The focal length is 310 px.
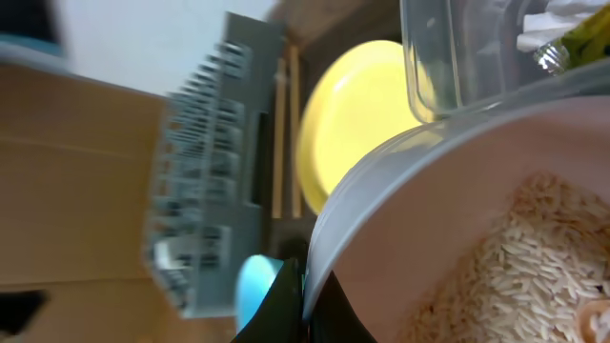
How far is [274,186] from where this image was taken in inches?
18.12

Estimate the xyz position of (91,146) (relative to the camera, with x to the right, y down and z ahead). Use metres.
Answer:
(-0.649, -0.074, 0.946)

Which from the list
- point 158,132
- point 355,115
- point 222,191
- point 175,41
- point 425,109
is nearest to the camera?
point 425,109

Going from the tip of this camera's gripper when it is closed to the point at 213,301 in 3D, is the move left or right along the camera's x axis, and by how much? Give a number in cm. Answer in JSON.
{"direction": "left", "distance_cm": 12.5}

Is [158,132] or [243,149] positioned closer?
[243,149]

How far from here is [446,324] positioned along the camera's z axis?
121 mm

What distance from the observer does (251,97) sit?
48.5cm

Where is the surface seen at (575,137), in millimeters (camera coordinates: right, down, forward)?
(83, -10, 93)

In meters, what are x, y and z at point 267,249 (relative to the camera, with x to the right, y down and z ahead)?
(-0.052, 0.117, 0.459)

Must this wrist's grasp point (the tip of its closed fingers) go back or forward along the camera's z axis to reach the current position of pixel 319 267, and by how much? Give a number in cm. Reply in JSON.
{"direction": "back", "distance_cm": 2.0}

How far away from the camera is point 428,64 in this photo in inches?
9.80

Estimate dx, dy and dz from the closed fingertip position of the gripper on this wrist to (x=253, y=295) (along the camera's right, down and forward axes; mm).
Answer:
(-66, 135, 321)

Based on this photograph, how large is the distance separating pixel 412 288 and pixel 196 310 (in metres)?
0.387

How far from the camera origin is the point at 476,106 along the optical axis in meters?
0.212

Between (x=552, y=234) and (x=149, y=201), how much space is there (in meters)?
1.095

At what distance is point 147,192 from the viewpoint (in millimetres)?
1023

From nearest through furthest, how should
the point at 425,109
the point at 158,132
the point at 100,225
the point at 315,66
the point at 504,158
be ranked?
1. the point at 504,158
2. the point at 425,109
3. the point at 315,66
4. the point at 100,225
5. the point at 158,132

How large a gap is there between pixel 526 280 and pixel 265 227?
0.387 metres

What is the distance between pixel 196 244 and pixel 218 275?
57 mm

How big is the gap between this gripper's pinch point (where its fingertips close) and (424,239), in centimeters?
5.5

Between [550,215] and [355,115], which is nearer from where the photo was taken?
[550,215]

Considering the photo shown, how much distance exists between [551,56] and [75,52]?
3.371ft

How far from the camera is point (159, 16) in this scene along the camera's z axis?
641 millimetres

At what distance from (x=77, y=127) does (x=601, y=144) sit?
1146mm

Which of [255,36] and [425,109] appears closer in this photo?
[425,109]

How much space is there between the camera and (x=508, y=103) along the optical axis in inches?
7.07

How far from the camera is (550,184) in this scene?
0.352 feet
